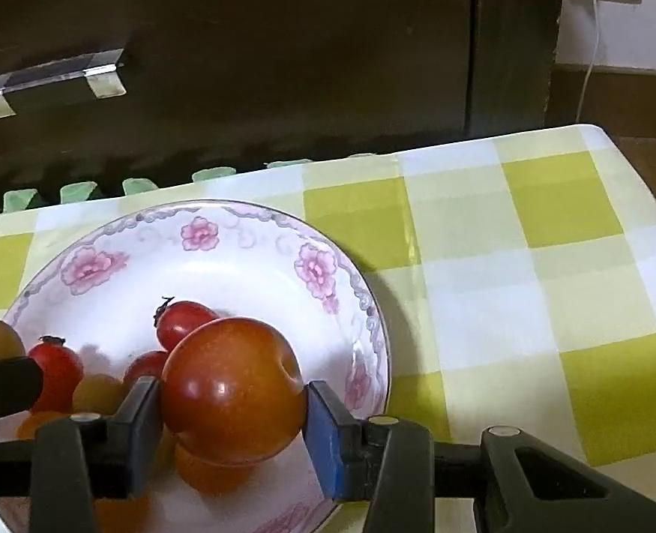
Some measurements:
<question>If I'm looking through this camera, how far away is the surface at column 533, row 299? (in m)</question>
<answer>0.258</answer>
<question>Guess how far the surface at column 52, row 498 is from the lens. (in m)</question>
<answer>0.065</answer>
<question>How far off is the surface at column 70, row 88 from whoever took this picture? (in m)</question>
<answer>0.266</answer>
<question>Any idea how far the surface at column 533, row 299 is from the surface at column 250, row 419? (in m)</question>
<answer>0.177</answer>
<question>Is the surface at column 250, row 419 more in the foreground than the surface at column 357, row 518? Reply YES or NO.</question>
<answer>YES</answer>
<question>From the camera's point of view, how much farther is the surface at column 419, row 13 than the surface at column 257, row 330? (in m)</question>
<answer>0.118</answer>
